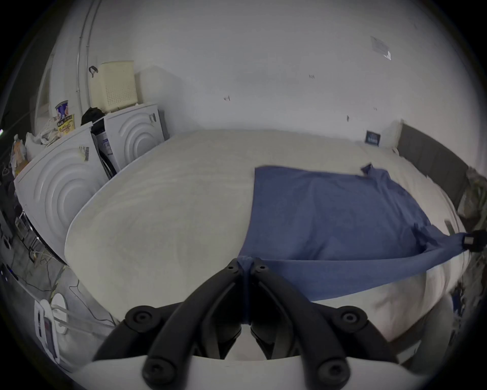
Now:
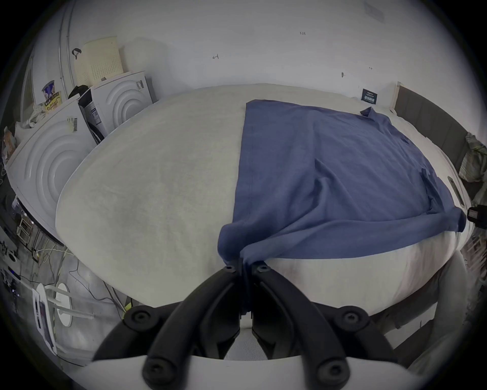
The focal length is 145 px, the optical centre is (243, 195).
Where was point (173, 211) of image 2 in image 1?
hidden
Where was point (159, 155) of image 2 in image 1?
[175, 228]
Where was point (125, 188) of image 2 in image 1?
[146, 258]
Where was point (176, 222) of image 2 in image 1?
hidden
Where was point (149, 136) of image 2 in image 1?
[162, 197]
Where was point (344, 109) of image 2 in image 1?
[347, 167]
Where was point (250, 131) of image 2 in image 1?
[258, 215]
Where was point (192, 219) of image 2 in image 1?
hidden
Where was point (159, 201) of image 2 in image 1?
[182, 283]
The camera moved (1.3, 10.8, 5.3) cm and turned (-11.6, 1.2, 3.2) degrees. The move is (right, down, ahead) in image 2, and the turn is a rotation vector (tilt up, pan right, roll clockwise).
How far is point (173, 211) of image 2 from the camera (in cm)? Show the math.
In image 1: hidden, so can't triangulate
Depth ≈ 17.1 cm
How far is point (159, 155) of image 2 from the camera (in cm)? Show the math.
In image 1: (175, 228)
Lens distortion: too large to triangulate
Depth ≈ 26.1 cm
